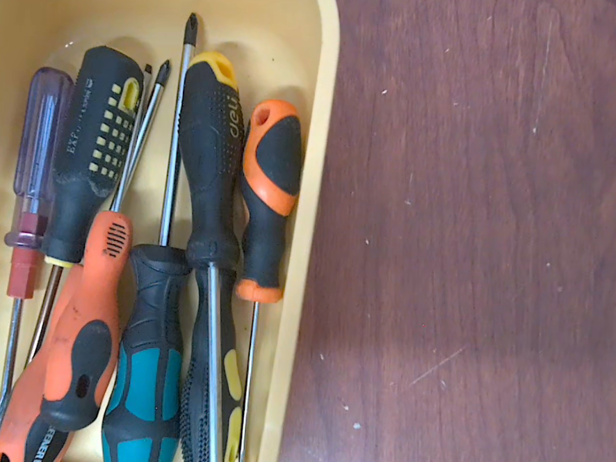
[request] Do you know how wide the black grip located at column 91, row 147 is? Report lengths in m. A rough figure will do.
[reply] 0.03 meters
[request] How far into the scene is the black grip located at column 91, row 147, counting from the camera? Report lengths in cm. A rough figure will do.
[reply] 20 centimeters
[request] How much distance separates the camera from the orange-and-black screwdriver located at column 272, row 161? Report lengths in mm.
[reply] 187 millimeters
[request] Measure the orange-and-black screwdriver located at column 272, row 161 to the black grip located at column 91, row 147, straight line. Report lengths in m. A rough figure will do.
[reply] 0.08 meters
